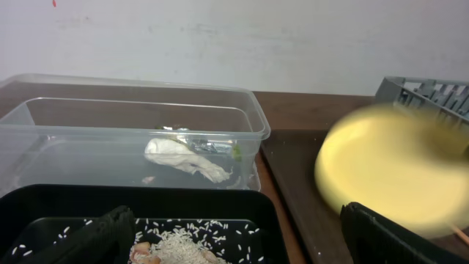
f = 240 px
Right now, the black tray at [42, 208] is 26 centimetres from the gripper tips.
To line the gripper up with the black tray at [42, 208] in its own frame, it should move 20 centimetres left and 11 centimetres down.
